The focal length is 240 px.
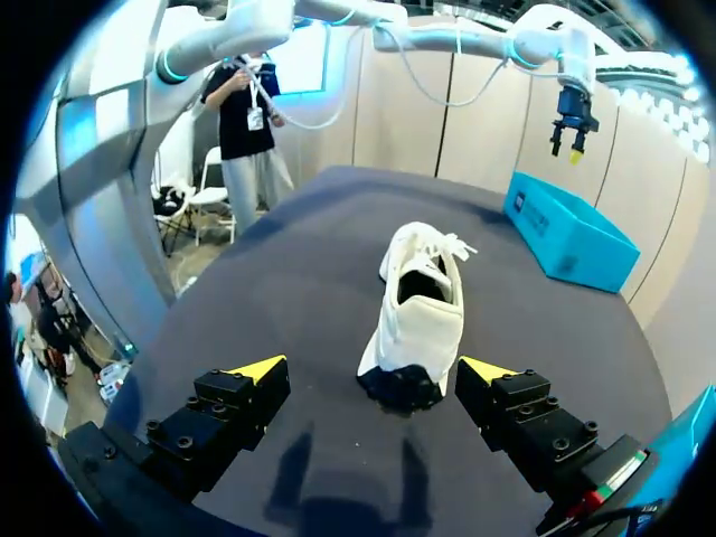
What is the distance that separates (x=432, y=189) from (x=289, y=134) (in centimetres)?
158.7

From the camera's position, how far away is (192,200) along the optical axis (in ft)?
4.837

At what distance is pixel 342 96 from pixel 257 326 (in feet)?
6.366

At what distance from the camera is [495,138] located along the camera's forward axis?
134.6 centimetres

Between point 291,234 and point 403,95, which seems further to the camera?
point 403,95

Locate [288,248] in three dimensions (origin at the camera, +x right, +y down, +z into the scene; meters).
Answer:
(-0.150, -0.047, 0.394)

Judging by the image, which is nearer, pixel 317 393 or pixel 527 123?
pixel 317 393

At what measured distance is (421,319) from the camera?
0.150 metres

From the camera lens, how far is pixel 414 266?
227 mm

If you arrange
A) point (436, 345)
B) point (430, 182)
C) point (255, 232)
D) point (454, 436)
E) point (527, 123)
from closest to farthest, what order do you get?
point (436, 345), point (454, 436), point (255, 232), point (430, 182), point (527, 123)

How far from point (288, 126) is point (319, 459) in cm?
213.3

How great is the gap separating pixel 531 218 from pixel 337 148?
1.744 metres

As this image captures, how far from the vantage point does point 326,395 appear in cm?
20.7

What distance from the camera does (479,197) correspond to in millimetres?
736

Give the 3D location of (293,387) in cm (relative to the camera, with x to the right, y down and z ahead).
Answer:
(-8.0, 11.3, 20.9)

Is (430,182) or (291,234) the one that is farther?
(430,182)

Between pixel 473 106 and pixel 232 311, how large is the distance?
1746mm

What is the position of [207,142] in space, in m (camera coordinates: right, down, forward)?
(-1.930, -1.545, 1.904)

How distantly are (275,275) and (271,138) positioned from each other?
123.1cm

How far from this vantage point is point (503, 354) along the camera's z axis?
0.836 feet

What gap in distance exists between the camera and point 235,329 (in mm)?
253

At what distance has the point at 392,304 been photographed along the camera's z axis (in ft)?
0.614

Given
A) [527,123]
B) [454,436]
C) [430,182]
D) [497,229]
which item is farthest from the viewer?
[527,123]
